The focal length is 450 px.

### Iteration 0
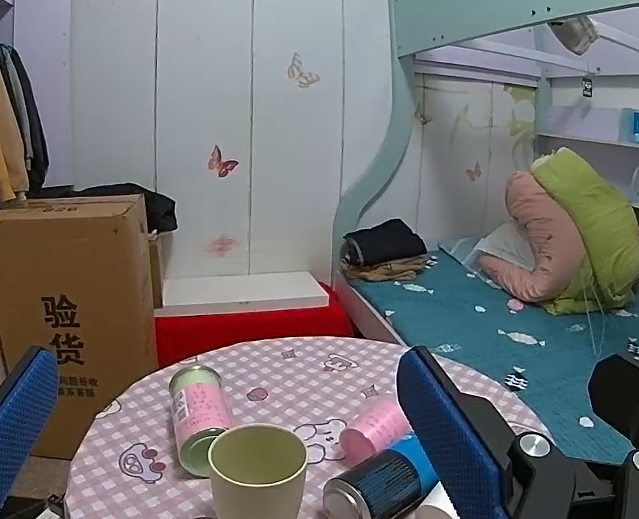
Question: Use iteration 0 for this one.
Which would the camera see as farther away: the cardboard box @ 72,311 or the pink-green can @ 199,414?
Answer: The cardboard box.

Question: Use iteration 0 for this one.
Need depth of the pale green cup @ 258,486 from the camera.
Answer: 0.30 meters.


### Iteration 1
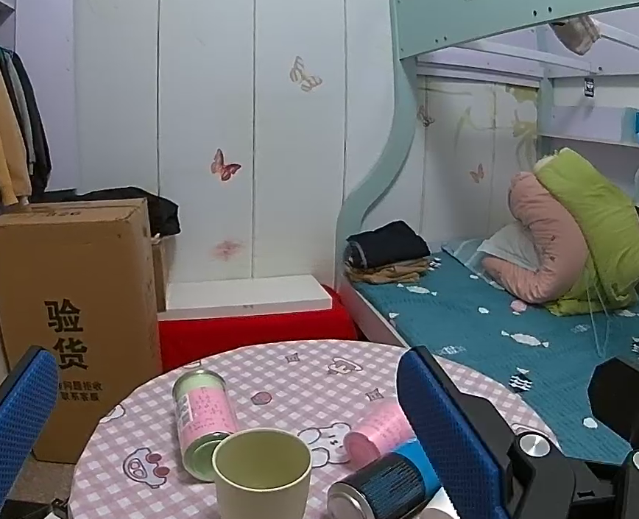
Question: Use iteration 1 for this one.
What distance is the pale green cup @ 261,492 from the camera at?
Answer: 0.30 meters.

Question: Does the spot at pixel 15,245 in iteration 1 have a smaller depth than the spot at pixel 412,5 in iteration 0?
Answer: Yes.


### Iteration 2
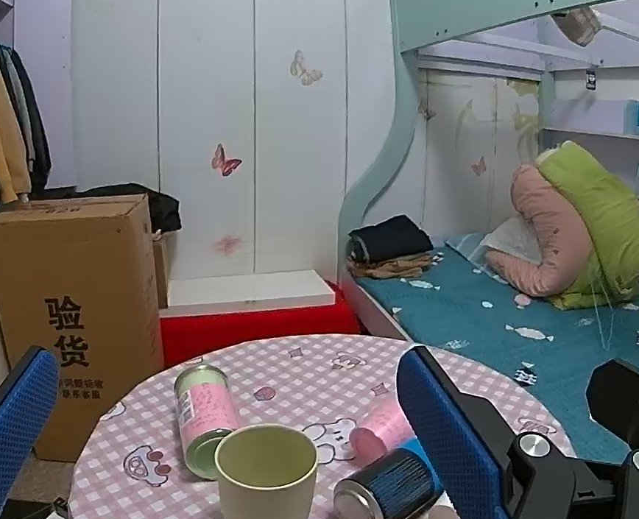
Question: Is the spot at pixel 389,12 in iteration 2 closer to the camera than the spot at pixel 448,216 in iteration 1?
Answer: Yes.

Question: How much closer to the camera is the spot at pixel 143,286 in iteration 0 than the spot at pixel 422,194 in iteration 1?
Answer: 0.83 meters.

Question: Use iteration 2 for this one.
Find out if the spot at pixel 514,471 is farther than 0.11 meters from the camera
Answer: No.

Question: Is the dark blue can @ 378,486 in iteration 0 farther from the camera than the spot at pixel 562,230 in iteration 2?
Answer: No.

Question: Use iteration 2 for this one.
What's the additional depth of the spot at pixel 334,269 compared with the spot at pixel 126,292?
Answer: 0.95 meters.

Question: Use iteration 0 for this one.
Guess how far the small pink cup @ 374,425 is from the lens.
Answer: 0.45 meters.

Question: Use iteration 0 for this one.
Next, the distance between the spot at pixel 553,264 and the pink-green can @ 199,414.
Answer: 1.47 meters.

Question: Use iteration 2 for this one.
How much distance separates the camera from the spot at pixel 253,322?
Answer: 1.61 meters.

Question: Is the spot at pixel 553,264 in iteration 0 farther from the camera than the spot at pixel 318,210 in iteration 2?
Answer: No.

